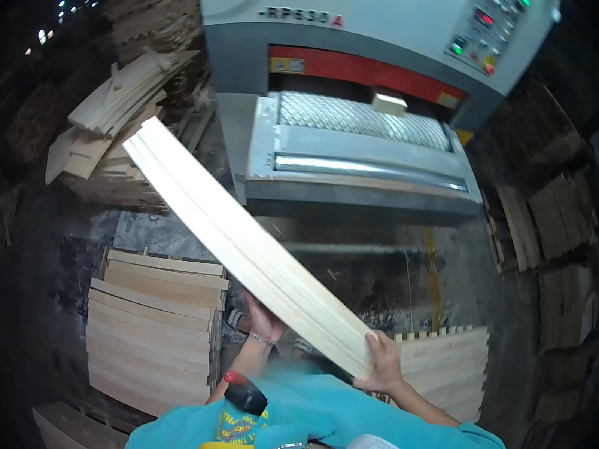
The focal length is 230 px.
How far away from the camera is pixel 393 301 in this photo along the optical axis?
142.3cm

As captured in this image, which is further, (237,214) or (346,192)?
(346,192)

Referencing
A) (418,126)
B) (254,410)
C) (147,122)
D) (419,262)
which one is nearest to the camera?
(254,410)

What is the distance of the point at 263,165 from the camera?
0.583 m

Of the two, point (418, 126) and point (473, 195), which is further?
point (418, 126)

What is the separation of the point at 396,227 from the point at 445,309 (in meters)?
0.778

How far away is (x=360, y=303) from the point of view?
140.1cm

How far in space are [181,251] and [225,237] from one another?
1206 millimetres

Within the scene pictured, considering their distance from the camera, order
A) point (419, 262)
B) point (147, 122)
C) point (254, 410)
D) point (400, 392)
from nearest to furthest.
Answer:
point (254, 410) → point (400, 392) → point (147, 122) → point (419, 262)

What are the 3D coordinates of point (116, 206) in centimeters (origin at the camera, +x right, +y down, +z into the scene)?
(-152.3, -15.6, 147.2)

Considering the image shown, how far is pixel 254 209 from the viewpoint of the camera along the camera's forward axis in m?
1.479

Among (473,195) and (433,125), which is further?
(433,125)

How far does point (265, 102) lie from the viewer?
2.211 feet

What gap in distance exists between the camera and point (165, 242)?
4.754ft

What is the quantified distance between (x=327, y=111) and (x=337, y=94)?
4.50 inches

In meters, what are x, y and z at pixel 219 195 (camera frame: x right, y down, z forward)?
(-0.164, -0.061, 0.454)

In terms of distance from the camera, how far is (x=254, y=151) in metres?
0.597

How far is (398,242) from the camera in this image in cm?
160.7

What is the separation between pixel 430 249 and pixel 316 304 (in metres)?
1.570

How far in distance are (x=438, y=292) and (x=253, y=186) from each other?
1.610 meters

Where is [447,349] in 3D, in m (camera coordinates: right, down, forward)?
(0.796, 0.660, 0.908)

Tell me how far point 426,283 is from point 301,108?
1494 mm

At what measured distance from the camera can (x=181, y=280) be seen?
1.174 metres
